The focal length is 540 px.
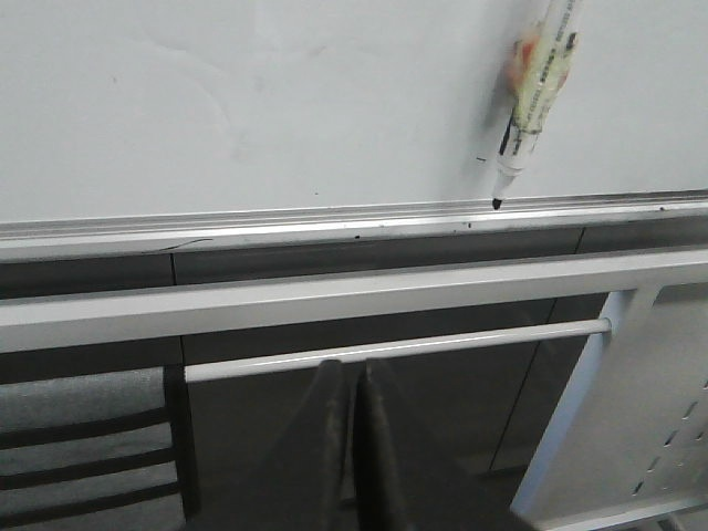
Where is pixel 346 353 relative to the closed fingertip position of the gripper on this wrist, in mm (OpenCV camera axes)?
(-5, 37, 229)

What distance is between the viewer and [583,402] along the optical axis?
1.448 ft

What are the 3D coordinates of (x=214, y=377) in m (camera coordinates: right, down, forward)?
(-0.085, 0.081, 0.329)

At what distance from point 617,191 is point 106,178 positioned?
0.270 m

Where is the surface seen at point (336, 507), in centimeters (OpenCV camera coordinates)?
(-0.2, 3.1, 6.4)

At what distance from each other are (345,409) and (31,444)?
0.997 feet

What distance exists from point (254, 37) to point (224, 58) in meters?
0.015

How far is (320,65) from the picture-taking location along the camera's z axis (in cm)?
23.1

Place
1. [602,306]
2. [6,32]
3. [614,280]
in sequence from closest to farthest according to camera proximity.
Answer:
[6,32] < [614,280] < [602,306]

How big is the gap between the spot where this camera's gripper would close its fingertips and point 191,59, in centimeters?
16.0

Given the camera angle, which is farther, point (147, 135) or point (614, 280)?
point (614, 280)

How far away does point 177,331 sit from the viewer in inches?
11.50

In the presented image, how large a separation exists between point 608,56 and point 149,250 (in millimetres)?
237

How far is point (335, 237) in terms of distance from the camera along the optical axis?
281mm

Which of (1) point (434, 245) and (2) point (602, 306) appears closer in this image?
(1) point (434, 245)

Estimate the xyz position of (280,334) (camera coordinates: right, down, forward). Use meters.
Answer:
(-0.044, 0.054, 0.325)

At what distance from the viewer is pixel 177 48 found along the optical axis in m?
0.214

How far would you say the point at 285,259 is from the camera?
29.1 centimetres

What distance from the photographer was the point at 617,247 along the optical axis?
1.160ft

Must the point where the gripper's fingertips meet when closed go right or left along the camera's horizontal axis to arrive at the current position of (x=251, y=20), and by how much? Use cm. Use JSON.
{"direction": "left", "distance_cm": 4.0}

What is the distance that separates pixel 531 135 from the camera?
24.6 cm

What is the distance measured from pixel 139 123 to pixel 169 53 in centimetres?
3.2

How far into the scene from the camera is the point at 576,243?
0.341 meters

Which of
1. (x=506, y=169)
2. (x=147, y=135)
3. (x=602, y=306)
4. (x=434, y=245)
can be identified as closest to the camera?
(x=147, y=135)

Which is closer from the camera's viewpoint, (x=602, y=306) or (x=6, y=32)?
(x=6, y=32)

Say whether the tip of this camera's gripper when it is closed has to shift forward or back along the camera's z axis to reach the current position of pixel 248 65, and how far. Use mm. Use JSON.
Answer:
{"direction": "forward", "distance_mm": 107}
